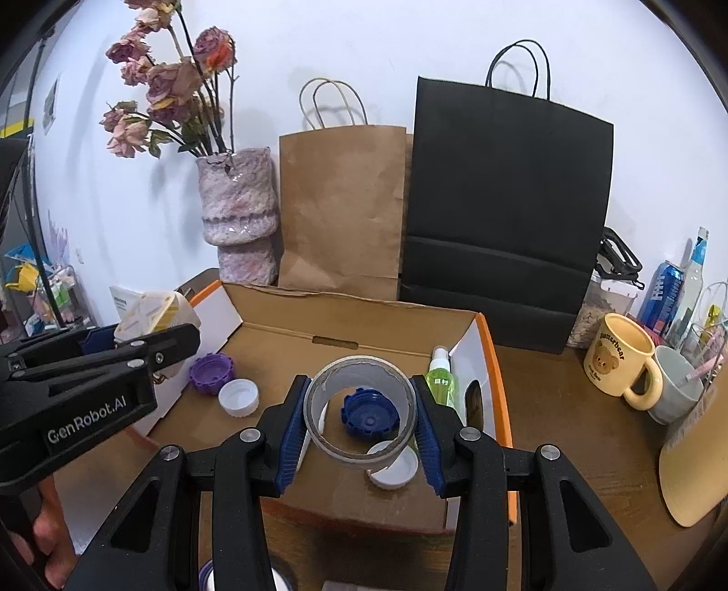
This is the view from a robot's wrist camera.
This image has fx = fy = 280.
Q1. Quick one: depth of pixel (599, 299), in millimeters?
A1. Its depth is about 281 millimeters.

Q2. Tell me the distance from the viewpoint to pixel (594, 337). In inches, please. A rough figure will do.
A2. Looks like 11 inches.

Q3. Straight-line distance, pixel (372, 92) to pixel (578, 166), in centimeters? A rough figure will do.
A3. Around 30 centimeters.

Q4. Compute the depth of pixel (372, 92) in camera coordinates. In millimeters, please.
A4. 328 millimeters or so.

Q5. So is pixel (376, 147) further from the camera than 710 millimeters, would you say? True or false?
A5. False.

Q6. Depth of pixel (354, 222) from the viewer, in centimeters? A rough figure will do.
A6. Approximately 37 centimeters.

